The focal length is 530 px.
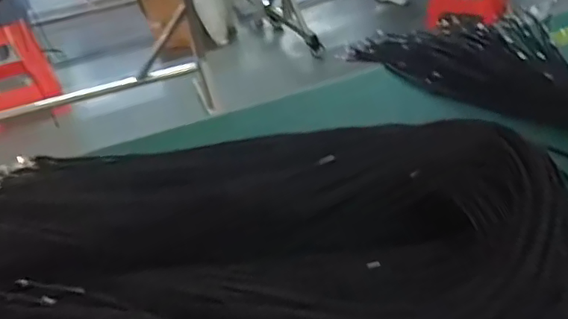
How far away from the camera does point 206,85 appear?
80.16 inches

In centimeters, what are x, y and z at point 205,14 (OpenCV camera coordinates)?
(-35.9, -68.4, 254.3)

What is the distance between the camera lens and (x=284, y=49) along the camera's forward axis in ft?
9.364

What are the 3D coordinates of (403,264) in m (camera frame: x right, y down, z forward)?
(0.117, 0.102, 0.509)

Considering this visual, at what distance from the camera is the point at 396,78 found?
870mm

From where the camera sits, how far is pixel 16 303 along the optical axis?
526 mm

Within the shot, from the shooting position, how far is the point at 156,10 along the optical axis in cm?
247.5

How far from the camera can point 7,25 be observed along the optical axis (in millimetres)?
2103

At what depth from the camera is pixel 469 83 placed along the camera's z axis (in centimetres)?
77.7

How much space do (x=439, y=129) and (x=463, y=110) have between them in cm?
24.2

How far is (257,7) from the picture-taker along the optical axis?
280.0cm

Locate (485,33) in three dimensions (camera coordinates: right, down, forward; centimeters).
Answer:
(36.7, -22.9, 93.7)

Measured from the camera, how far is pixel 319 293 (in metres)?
0.498

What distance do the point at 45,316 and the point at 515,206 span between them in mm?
439
